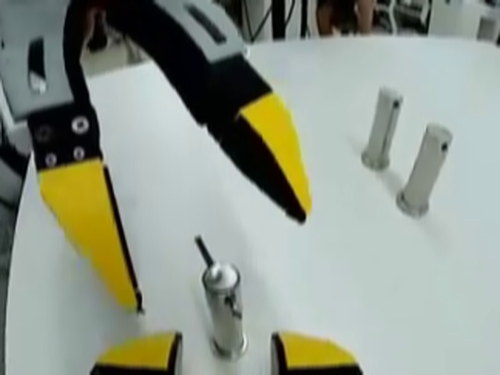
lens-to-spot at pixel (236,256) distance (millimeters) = 193
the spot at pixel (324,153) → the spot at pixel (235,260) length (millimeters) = 130
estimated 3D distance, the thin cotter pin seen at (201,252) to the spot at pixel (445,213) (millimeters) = 182
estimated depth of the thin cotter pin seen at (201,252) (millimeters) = 194
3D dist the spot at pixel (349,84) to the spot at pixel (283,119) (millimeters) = 309
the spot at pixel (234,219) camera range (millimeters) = 216
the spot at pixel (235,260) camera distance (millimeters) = 192
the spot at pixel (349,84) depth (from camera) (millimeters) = 389
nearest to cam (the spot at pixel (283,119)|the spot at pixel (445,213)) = spot at pixel (283,119)
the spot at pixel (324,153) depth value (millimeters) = 273
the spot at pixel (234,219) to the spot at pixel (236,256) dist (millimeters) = 31
